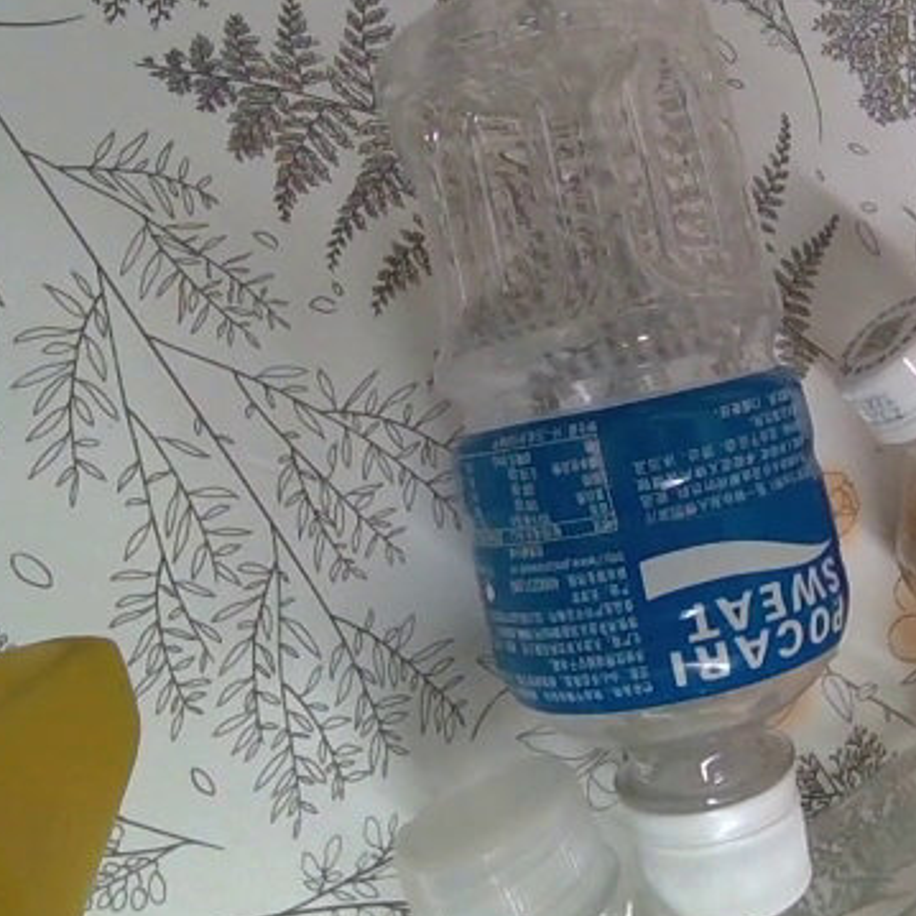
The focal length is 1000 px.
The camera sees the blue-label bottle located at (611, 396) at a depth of 15 centimetres.
